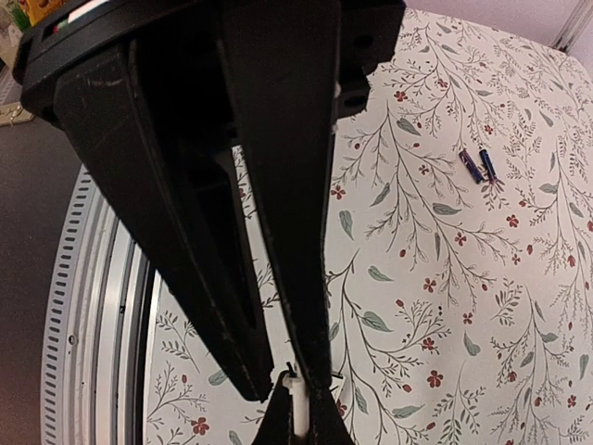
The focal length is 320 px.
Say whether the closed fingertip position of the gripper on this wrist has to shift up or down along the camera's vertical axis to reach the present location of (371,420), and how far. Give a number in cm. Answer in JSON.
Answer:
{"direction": "down", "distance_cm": 13.2}

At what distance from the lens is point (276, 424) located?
0.064 m

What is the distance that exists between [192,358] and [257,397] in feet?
0.792

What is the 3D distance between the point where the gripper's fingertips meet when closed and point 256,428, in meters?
0.211

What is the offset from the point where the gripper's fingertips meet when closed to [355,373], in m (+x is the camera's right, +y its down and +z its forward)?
(0.051, 0.087, 0.170)

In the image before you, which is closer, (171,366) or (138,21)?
(138,21)

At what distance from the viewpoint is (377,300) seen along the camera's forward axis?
286 millimetres

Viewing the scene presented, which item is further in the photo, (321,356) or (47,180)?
(47,180)

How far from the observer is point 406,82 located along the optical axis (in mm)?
380

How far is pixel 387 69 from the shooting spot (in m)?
0.388

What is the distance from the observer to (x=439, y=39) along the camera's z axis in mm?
416

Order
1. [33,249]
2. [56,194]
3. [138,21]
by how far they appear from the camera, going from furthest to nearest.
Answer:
[56,194] > [33,249] > [138,21]

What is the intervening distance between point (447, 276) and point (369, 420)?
0.159m

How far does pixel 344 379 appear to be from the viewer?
24.6 cm

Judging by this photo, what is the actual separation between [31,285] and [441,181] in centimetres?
51.0

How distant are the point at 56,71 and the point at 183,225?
4.2 centimetres

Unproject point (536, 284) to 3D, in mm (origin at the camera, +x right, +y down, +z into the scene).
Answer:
(269, 72, 281)

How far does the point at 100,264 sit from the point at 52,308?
89mm

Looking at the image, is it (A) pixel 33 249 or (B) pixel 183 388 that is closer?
(B) pixel 183 388

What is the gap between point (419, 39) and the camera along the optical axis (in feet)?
1.362

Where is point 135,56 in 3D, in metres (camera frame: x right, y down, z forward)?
(-0.028, -0.028, 0.045)

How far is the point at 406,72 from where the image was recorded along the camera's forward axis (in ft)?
1.267

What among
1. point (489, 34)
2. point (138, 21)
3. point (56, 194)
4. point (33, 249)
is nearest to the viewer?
point (138, 21)

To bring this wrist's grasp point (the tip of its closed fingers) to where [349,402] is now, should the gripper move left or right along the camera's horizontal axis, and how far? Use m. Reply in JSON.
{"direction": "right", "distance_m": 0.046}

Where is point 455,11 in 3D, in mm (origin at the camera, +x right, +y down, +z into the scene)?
(314, -415, 480)

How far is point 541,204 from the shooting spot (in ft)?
1.031

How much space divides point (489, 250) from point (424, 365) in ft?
0.462
